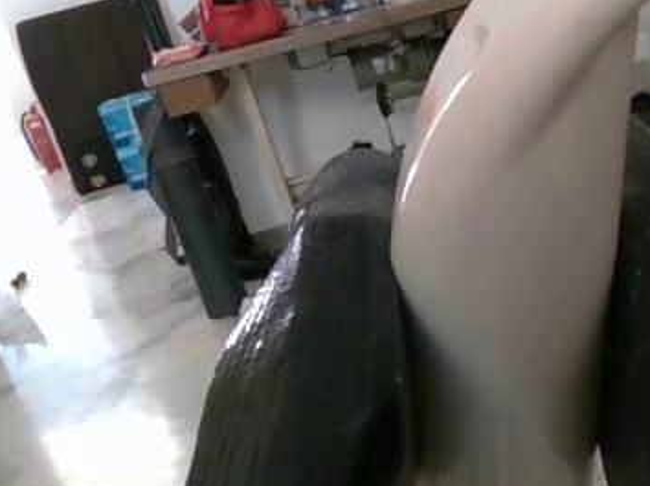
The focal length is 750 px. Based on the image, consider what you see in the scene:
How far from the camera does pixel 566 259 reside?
5.9 cm

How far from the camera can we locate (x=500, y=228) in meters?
0.058

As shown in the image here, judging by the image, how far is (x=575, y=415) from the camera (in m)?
0.071

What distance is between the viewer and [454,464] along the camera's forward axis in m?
0.076

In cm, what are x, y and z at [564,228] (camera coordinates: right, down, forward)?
(1.9, -0.1, 5.7)

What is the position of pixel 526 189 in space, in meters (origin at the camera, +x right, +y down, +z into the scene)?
(0.016, -0.004, 0.056)

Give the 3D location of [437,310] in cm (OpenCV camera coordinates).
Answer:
(1.0, 0.6, 6.5)

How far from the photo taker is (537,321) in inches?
2.47

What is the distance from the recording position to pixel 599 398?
0.229 ft

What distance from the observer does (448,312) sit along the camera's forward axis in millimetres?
64

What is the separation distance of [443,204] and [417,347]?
16 mm

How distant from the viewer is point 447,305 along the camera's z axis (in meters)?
0.064

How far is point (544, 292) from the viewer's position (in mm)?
61
